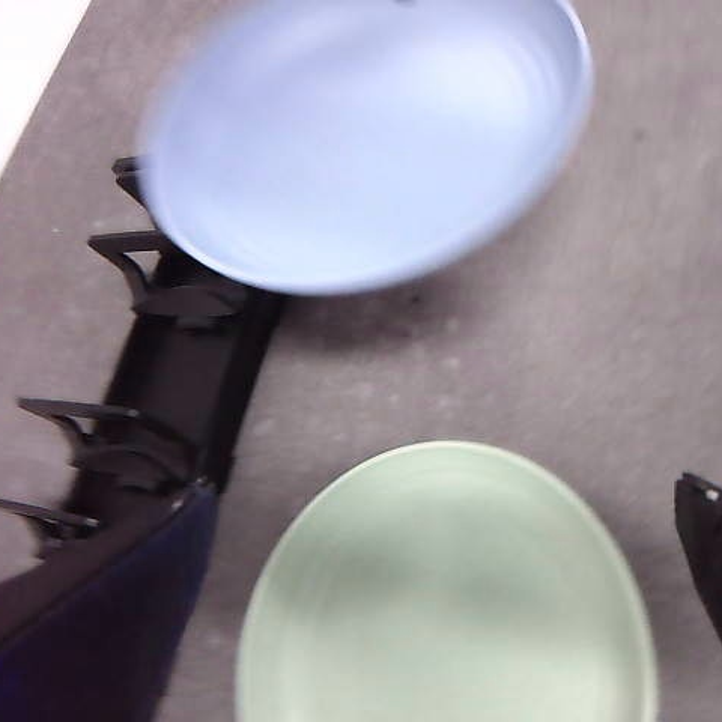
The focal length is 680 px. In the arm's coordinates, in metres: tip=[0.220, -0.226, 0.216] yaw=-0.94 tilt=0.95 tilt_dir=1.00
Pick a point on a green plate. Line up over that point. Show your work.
Green plate: at (447, 585)
Where the gripper would land: (662, 631)
Gap right in the picture ≈ -0.098 m
Gap up in the picture ≈ 0.025 m
Picture right, in the arm's axes = (cos(yaw), sin(yaw)) = (cos(-0.94), sin(-0.94)) = (0.590, -0.808)
Picture up, in the arm's axes = (-sin(yaw), cos(yaw)) = (0.808, 0.590)
Move = gap right · picture right + gap up · picture up = -0.098 · (0.590, -0.808) + 0.025 · (0.808, 0.590) = (-0.038, 0.094) m
Target = tip + move = (0.220, -0.226) + (-0.038, 0.094) = (0.182, -0.132) m
Length of the move = √((-0.038)² + 0.094²) = 0.101 m
Lined up before the move (within 0.02 m)? 0.101 ≥ 0.02, so no
